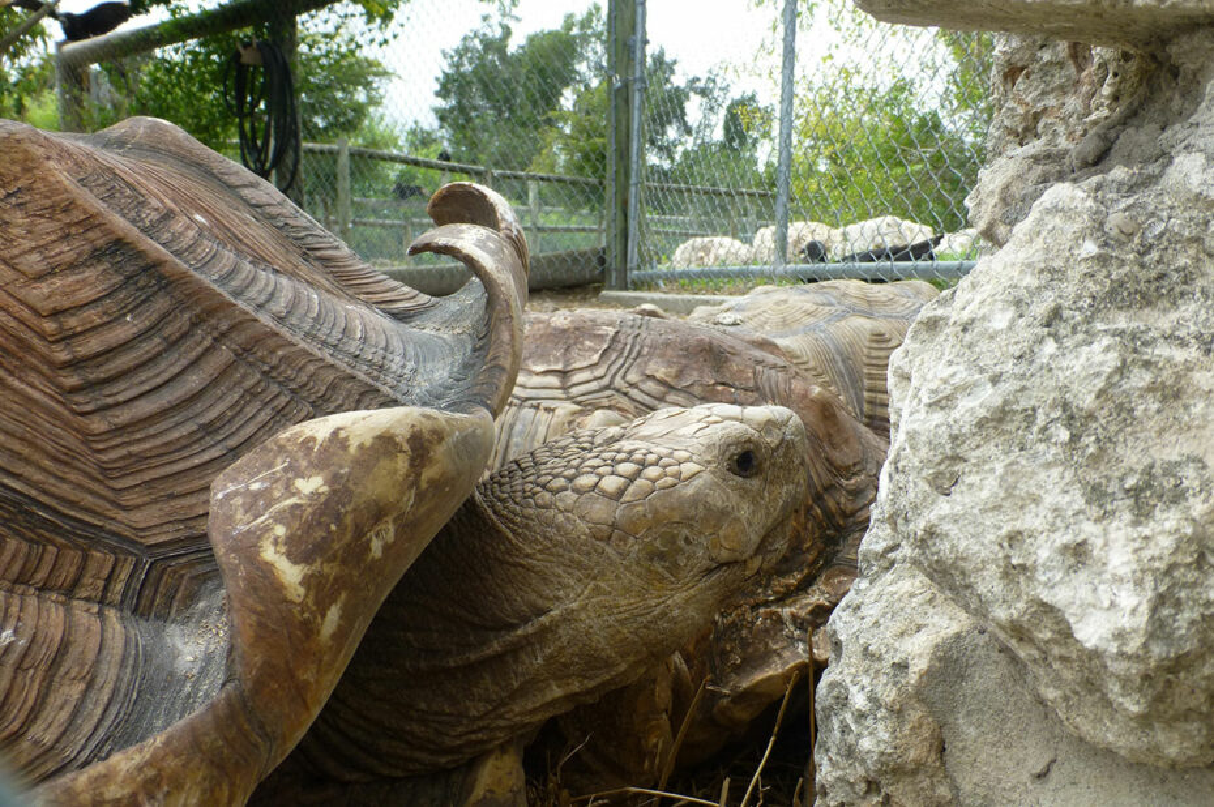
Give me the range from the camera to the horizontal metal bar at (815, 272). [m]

3.71 metres

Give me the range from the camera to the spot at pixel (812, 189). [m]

4.14 metres

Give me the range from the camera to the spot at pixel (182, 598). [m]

1.33 metres

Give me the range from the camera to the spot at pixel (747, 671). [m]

1.74 metres

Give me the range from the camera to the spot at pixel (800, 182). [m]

4.17 metres

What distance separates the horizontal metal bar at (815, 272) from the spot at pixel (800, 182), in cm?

56 centimetres

